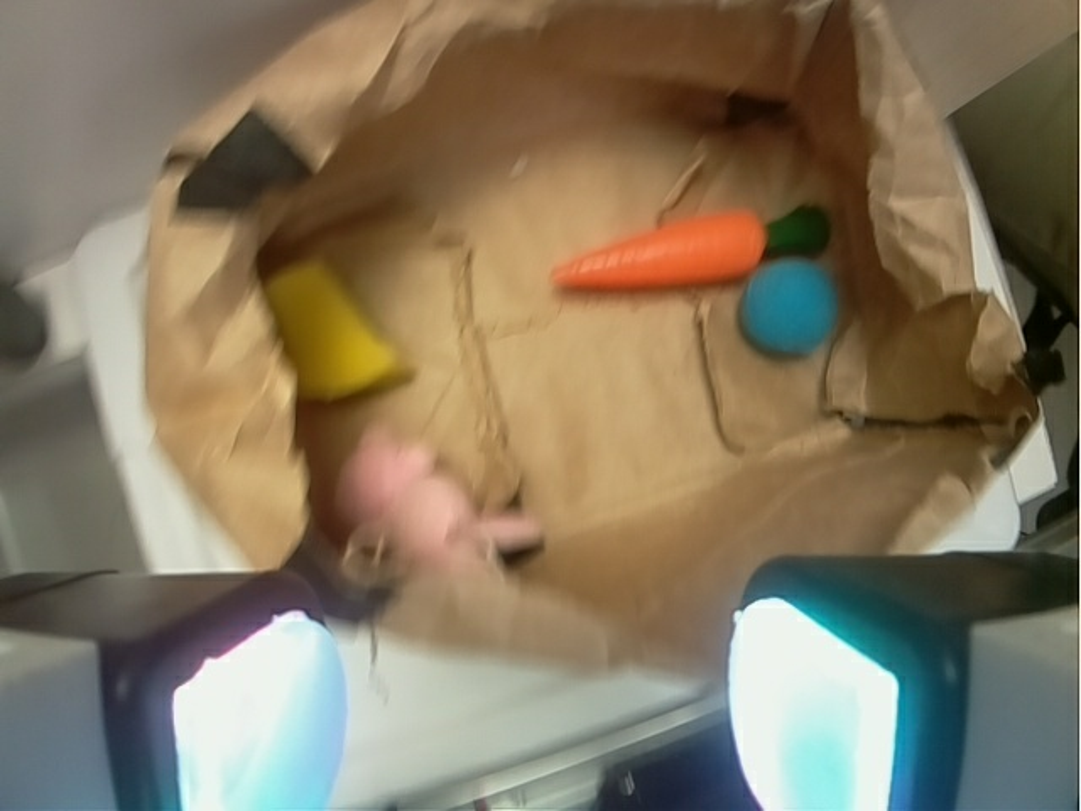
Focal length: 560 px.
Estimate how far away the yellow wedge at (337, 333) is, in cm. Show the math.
Physical size: about 5.9 cm
Opposite edges: (314, 261), (358, 394)
Apparent size = sqrt((358 - 314)^2 + (394 - 261)^2) = 140 px
Depth = focal length * physical size / apparent size = 560 * 5.9 / 140 = 23.6 cm
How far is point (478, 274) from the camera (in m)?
0.259
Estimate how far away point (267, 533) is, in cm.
13.8
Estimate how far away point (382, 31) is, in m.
0.159
